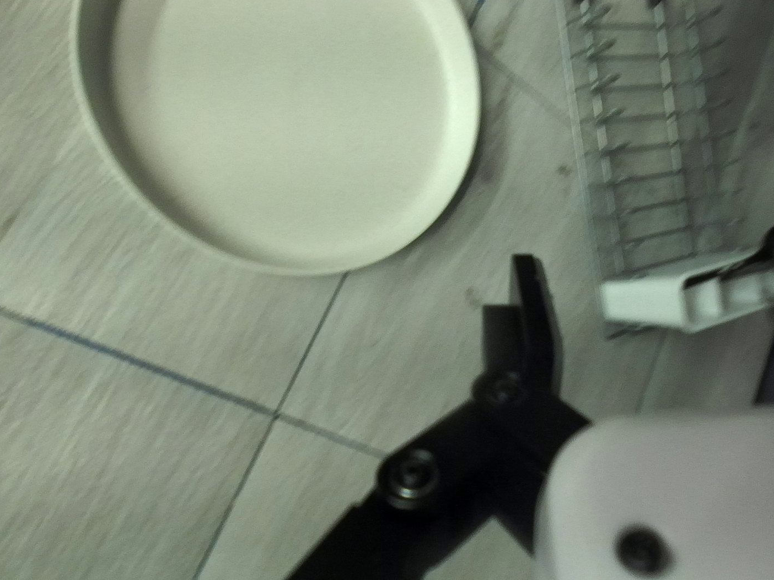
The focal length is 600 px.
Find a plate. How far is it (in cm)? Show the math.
Position in the image: (297, 107)
Edges: (97, 130), (478, 130)
Apparent span = 478 − 97 = 381 px
Real span ≈ 23.8 cm
Distance = focal length × real span ÷ apparent span = 600 × 23.8 ÷ 381 = 37.5 cm
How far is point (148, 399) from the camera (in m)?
0.352
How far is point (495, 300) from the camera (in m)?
0.472
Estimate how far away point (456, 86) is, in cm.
43.8
